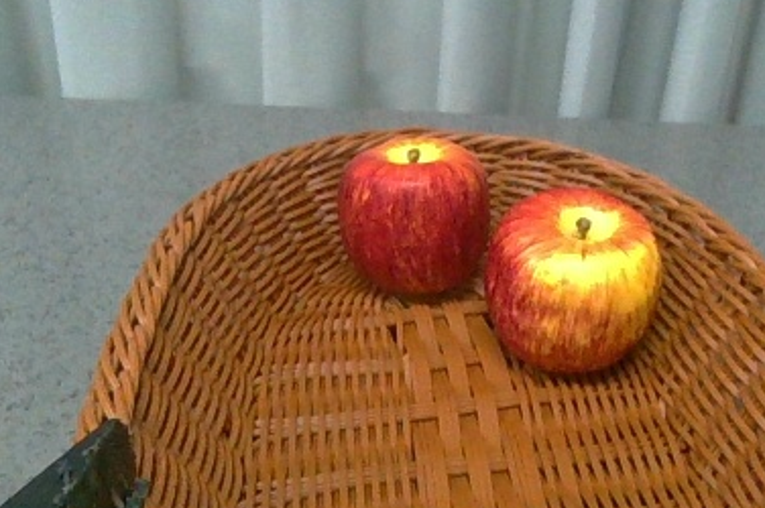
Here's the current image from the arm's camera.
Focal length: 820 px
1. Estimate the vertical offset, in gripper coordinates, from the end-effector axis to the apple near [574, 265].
down: 86 millimetres
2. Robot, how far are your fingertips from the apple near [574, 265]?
approx. 214 millimetres
